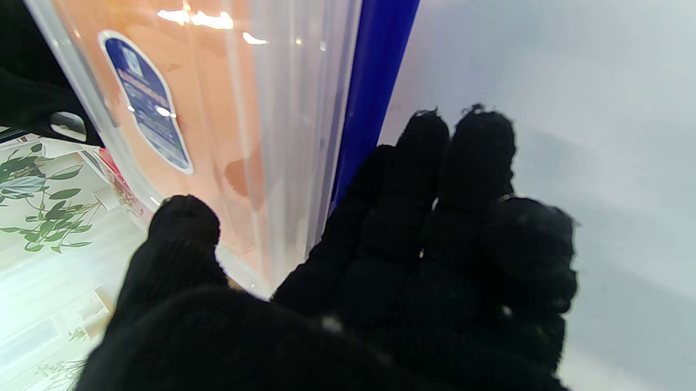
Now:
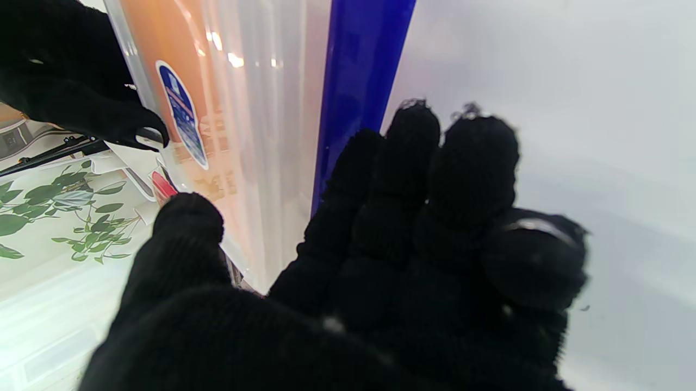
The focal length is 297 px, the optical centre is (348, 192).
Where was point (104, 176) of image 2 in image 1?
[58, 160]
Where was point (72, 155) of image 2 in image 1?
[21, 137]
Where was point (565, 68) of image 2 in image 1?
out of view
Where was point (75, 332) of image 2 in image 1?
[32, 326]
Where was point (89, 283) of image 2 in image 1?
[46, 274]
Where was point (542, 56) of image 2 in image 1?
out of view
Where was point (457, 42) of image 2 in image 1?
out of view
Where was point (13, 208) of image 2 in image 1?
out of view
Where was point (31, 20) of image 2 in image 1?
out of view
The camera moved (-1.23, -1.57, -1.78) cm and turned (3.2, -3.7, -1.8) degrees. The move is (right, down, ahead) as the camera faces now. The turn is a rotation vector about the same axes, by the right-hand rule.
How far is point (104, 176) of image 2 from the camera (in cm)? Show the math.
In image 1: (58, 160)
Lens distortion: small
Without the rotation = (58, 160) rotated by (-3.2, 3.7, 1.8) degrees = (95, 170)
Parallax in x = 95 - 104 = -9 px, too small to triangulate
Depth ≈ 78.8 cm
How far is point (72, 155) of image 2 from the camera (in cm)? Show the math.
In image 1: (21, 137)
Lens distortion: too large to triangulate
Depth ≈ 81.5 cm
